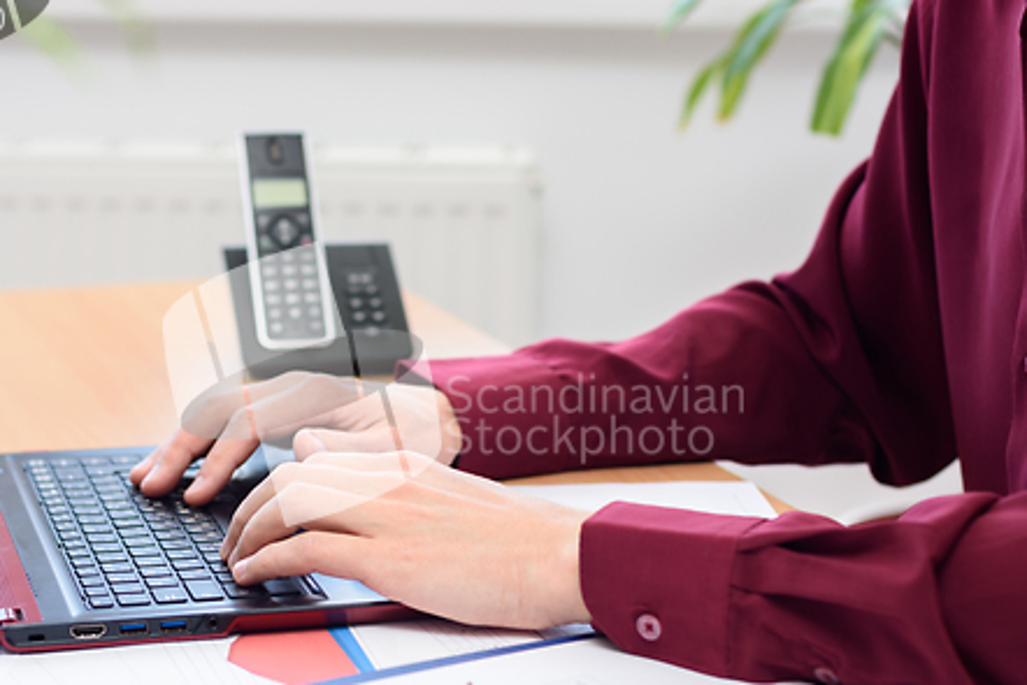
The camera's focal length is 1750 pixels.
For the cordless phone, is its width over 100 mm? no
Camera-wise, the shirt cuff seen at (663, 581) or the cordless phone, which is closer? Closer: the shirt cuff
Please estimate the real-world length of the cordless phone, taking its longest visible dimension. It's about 158 mm long.
